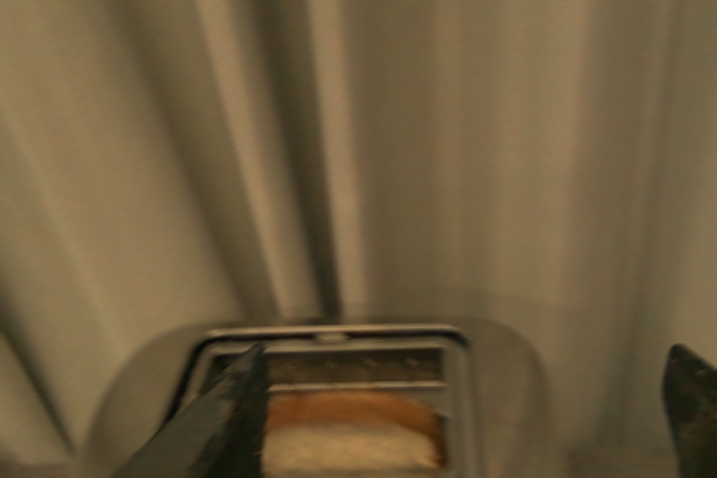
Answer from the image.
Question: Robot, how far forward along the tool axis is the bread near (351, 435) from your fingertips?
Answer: 13.7 cm

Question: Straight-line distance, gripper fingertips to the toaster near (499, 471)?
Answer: 23.7 cm

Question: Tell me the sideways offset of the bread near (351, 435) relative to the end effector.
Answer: left by 3.2 cm

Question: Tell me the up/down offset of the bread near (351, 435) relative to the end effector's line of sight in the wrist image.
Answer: down by 17.2 cm

